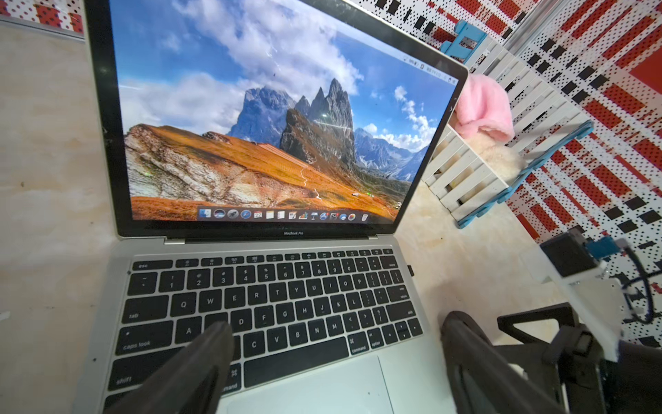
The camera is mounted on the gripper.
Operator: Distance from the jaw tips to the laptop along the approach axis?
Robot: Roughly 13.7 cm.
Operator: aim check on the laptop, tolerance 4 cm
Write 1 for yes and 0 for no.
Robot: 0
